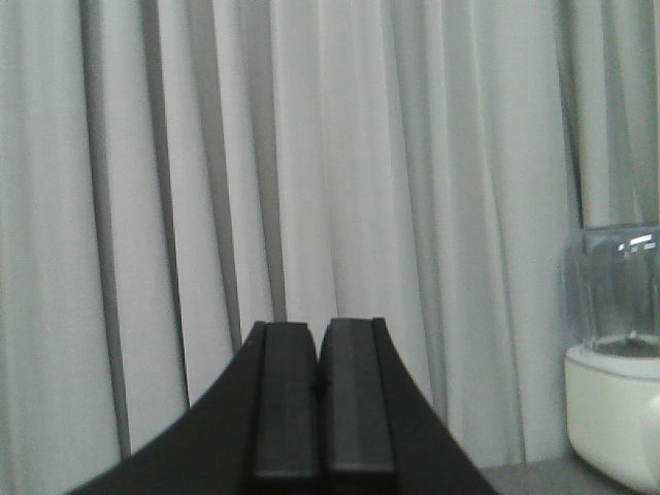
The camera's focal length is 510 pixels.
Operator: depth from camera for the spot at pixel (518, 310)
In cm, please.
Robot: 81.6 centimetres or so.
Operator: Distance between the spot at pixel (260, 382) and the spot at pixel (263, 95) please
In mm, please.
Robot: Looks like 764 millimetres.
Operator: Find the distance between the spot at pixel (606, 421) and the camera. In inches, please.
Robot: It's 26.9 inches away.
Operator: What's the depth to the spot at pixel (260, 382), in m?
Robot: About 0.087 metres from the camera.
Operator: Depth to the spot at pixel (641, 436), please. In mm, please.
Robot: Close to 638 millimetres.
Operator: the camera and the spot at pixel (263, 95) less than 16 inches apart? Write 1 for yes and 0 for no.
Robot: 0
